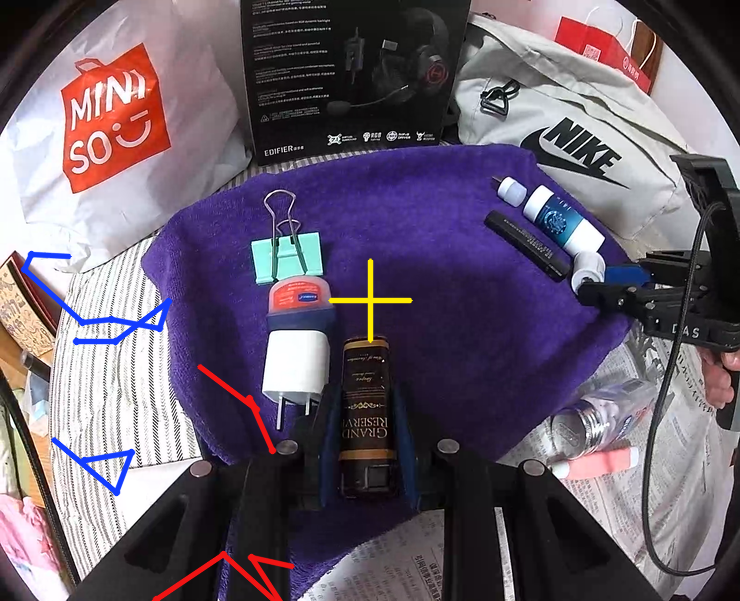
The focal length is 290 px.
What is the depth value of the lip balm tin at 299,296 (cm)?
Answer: 14.0
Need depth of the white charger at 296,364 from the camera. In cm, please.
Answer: 11.6
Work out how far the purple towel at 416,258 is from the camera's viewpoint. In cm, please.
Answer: 18.3
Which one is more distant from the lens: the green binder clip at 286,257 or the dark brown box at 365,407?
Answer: green binder clip
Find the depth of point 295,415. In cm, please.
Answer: 12.6
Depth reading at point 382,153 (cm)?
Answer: 19.8
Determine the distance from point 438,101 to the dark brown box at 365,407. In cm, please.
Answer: 30.7
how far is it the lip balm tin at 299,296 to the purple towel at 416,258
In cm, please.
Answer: 8.4
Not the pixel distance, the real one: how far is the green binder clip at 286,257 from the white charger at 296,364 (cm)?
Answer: 7.4
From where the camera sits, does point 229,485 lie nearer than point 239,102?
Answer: Yep
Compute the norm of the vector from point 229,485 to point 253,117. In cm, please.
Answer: 27.4
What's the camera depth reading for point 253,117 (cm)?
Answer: 19.4
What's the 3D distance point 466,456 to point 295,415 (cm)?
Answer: 8.2
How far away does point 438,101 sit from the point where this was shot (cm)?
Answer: 23.1
